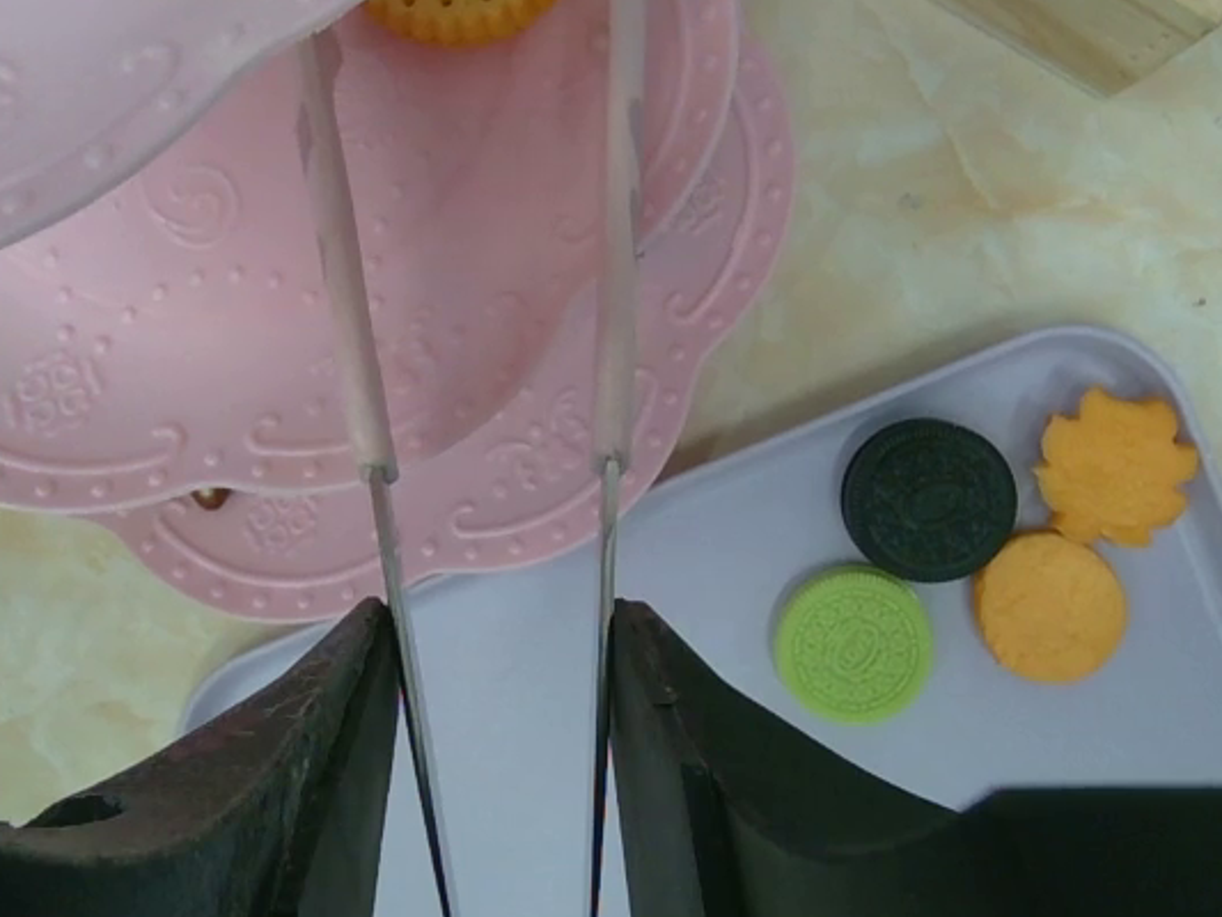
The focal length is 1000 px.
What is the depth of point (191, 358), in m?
0.19
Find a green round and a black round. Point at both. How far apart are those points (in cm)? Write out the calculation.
Green round: pixel (854, 629), depth ≈ 28.1 cm
Black round: pixel (929, 498), depth ≈ 27.4 cm
Gap across the image ≈ 4.2 cm
Depth gap = 28.1 - 27.4 = 0.7 cm
Straight-line distance = sqrt(gap across the image^2 + depth gap^2) = sqrt(4.2^2 + 0.7^2) = 4.3 cm
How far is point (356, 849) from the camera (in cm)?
10.2
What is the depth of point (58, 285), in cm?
18.9
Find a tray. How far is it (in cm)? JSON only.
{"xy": [1193, 714], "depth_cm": 28.3}
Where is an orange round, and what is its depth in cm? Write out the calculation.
Location: (1051, 601)
Opposite edges: (997, 557), (1104, 664)
Size in pixels = sqrt((1104 - 997)^2 + (664 - 557)^2) = 151 px
Real size ≈ 4.3 cm
Depth = focal length * real size / size in pixels = 1000 * 4.3 / 151 = 28.5 cm
